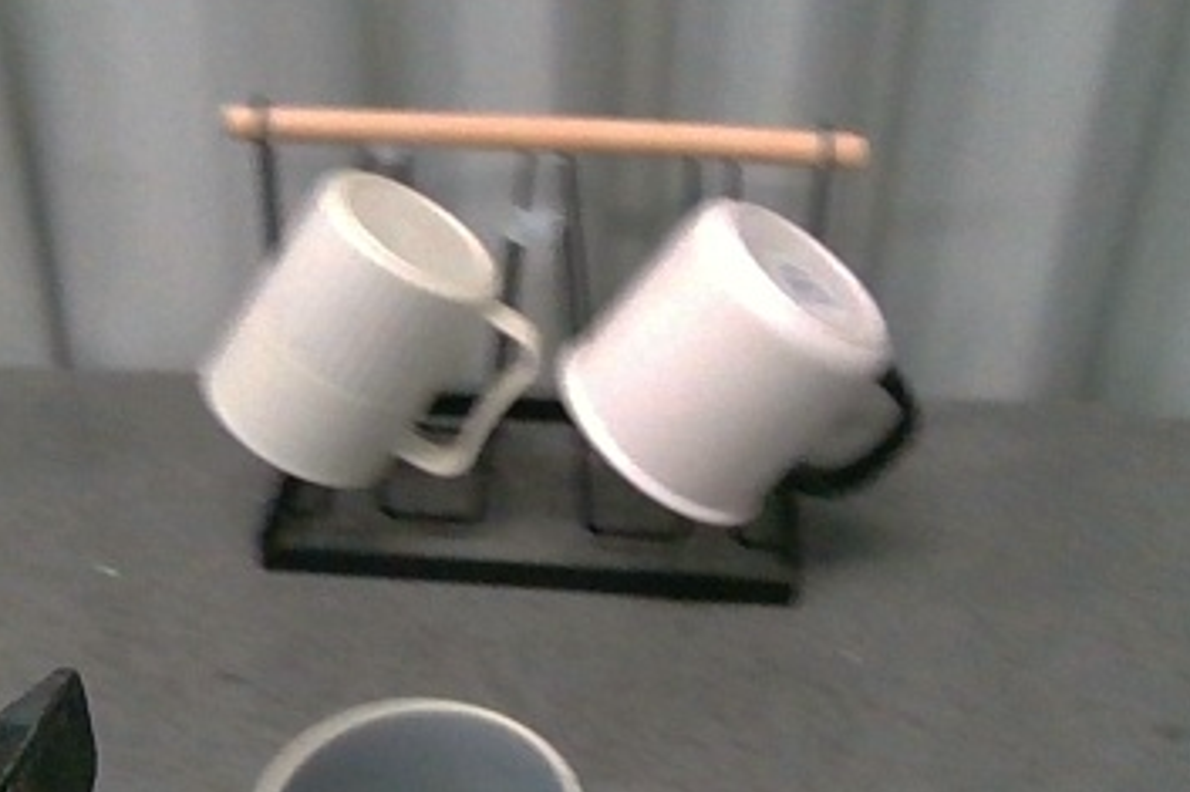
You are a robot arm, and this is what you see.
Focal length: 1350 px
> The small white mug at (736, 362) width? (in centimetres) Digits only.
12.2
